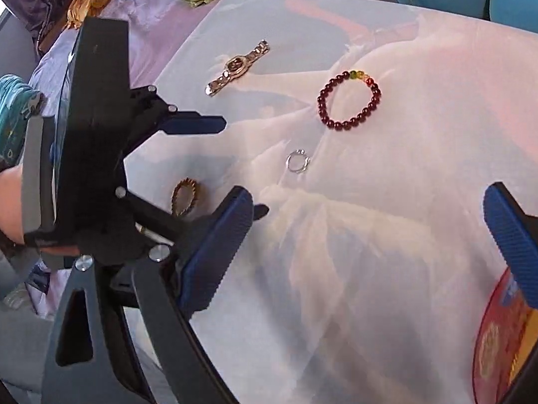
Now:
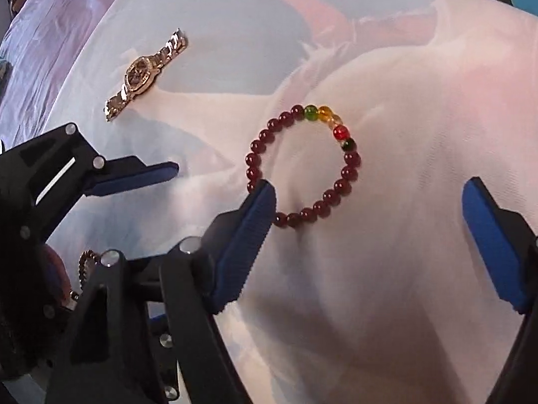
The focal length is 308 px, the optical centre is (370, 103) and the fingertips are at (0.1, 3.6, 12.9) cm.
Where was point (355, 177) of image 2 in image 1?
[378, 101]
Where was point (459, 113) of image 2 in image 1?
[434, 71]
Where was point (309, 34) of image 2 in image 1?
[348, 39]
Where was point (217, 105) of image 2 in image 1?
[295, 78]
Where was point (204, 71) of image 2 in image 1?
[283, 62]
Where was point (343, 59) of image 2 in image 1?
[368, 50]
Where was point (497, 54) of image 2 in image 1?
[454, 40]
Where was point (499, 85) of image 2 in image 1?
[455, 56]
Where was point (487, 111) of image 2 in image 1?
[449, 68]
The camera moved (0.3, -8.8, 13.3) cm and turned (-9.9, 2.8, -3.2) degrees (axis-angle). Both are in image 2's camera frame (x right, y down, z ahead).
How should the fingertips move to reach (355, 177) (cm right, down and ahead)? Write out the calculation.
Same point in image 1: (378, 101)
Lens distortion: small
Without the rotation = (378, 101) rotated by (9.9, -2.8, 3.2) degrees = (365, 47)
Shift in y = 47 - 177 = -130 px
Pixels from centre = 47 - 103 = -56 px
Depth = (focal length * move down - pixels from centre * move ahead) / shift = (308 * (-8.8) - (-56) * 13.3) / (-130) = (-2710.4 - (-744.8)) / (-130) = -1965.6 / (-130) = 15.1 cm
Right of the camera = (x - centre x) * depth / focal length = (355 - 370) * 15.1 / 308 = -0.7 cm
Down from the camera = (y - centre y) * depth / focal length = (177 - 103) * 15.1 / 308 = 3.6 cm
From the fingertips = (right, down, depth) - fingertips = (-0.7, 3.6, 15.1) - (0.1, 3.6, 12.9) = (-0.8, 0.0, 2.2) cm
Would closing now pinch that exact spot? no
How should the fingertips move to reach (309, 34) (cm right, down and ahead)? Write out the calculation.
Same point in image 1: (348, 39)
Lens distortion: small
Without the rotation = (348, 39) rotated by (9.9, -2.8, 3.2) degrees = (337, -21)
Shift in y = -21 - 34 = -55 px
Pixels from centre = -21 - 103 = -124 px
Depth = (focal length * move down - pixels from centre * move ahead) / shift = (308 * (-8.8) - (-124) * 13.3) / (-55) = (-2710.4 - (-1649.2)) / (-55) = -1061.2 / (-55) = 19.3 cm
Right of the camera: about -3.9 cm
Down from the camera: about -4.5 cm
From the fingertips = (right, down, depth) - fingertips = (-3.9, -4.5, 19.3) - (0.1, 3.6, 12.9) = (-4.0, -8.1, 6.4) cm
Would closing now pinch that exact spot? no
